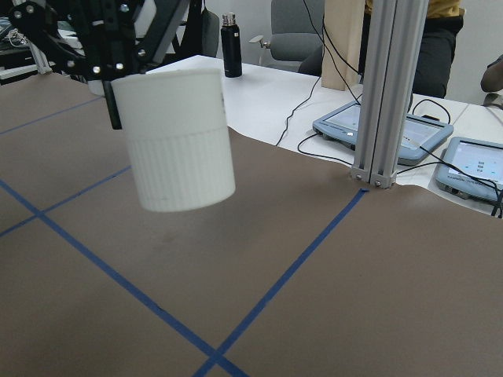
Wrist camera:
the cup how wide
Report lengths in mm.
85 millimetres.

